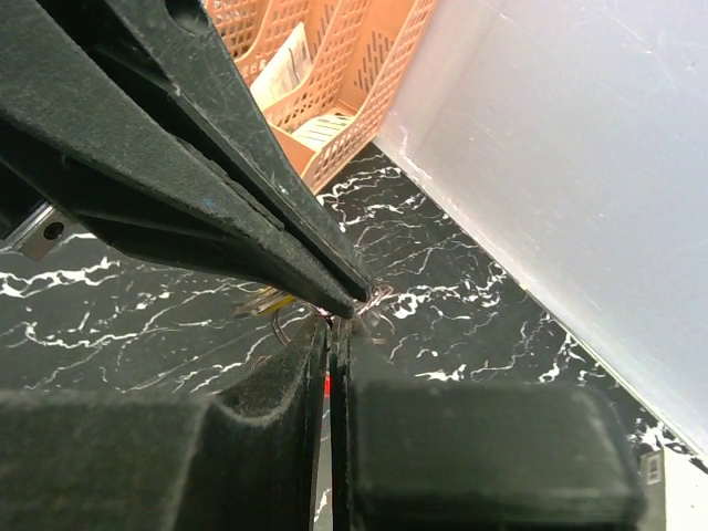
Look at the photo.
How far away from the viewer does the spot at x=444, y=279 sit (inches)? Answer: 21.2 in
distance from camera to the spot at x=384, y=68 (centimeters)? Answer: 52.4 cm
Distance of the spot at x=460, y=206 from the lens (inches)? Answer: 25.1 in
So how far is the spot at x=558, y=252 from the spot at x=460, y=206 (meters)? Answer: 0.150 m
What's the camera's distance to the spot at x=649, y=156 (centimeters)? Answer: 46.5 cm
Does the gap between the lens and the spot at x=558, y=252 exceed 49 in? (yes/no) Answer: No
